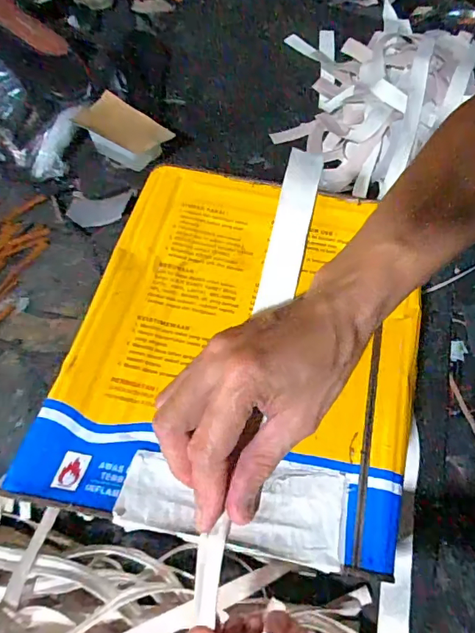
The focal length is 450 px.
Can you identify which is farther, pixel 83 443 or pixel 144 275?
pixel 144 275

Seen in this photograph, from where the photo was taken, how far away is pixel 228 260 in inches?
13.69

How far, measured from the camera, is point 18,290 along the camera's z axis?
0.668 m

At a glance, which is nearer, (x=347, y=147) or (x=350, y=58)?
(x=347, y=147)

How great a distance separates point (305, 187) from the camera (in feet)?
1.179

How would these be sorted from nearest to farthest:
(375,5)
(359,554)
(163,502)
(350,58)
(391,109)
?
(359,554) < (163,502) < (391,109) < (350,58) < (375,5)

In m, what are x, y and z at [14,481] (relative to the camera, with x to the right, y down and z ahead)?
(-0.122, 0.091, 0.288)

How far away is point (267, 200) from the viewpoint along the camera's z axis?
0.360m

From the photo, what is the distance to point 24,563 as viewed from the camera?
1.420 feet

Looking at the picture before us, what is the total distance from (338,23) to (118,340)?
937 millimetres

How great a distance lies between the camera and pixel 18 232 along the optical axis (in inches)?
28.16

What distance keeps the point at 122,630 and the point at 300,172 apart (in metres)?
0.381

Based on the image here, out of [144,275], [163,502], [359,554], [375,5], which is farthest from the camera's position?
[375,5]

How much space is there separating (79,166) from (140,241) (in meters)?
0.457

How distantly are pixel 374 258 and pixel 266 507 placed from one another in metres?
0.160

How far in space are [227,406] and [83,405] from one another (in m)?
0.112

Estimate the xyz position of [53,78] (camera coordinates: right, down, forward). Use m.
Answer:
(-0.318, -0.423, 0.821)

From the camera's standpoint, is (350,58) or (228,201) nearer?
(228,201)

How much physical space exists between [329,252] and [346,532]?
18.8 cm

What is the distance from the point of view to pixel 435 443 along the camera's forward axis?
19.69 inches

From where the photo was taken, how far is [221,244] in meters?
0.352

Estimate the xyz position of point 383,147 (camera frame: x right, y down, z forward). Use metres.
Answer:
(0.223, -0.257, 0.643)

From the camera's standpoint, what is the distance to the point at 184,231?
35.7 centimetres
